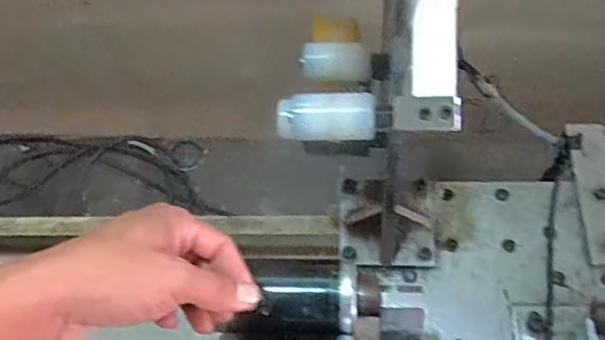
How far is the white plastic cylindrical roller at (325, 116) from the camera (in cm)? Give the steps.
Edge pixels: (276, 116), (375, 116)
Real size: about 7.3 cm
Size in pixels = 375 - 276 = 99 px
Focal length: about 590 px
Depth = focal length * real size / size in pixels = 590 * 7.3 / 99 = 43.5 cm
